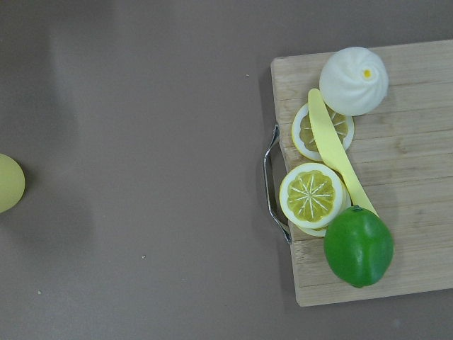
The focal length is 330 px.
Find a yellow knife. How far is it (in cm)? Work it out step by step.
Pixel: (333, 152)
Edge pixels: (323, 161), (345, 151)
Size in the image = √((345 - 323)² + (161 - 151)²) = 24 px
Real size ≈ 2.2 cm
Depth = focal length · real size / size in the image = 330 · 2.2 / 24 = 30.3 cm
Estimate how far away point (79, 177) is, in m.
0.328
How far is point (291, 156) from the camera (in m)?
0.314
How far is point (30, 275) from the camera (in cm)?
32.9
